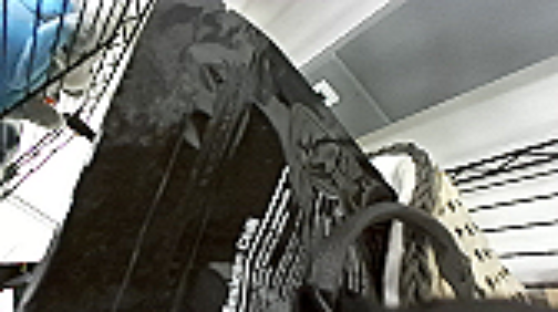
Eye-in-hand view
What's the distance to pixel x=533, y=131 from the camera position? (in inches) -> I'd say 14.6 inches.
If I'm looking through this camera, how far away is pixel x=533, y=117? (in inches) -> Roughly 14.1 inches from the viewpoint.
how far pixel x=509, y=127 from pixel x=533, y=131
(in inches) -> Best guess: 1.0 inches.
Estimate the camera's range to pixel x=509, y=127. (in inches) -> 14.9 inches or so.
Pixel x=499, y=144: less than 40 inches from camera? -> Yes
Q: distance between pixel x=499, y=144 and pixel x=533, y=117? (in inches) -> ~2.0 inches
